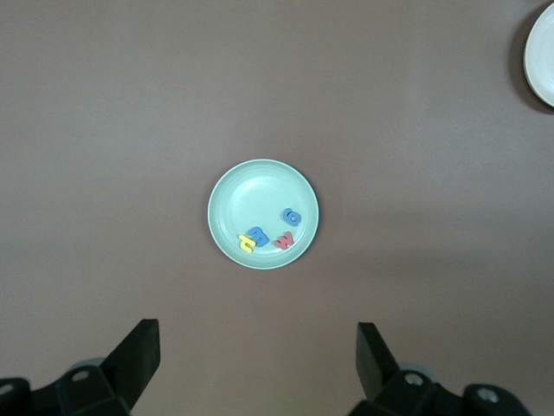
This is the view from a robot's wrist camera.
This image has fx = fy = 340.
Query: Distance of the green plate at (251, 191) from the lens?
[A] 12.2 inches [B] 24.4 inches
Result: [B]
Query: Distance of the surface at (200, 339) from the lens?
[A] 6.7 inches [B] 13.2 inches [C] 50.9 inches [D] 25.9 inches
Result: [D]
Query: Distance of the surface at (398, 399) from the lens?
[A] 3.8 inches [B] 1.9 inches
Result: [A]
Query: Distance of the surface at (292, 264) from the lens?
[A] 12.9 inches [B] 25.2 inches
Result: [B]
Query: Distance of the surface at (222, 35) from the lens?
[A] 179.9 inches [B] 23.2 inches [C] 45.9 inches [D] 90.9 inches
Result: [B]
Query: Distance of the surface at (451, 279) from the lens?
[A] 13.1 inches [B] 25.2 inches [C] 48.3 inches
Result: [B]
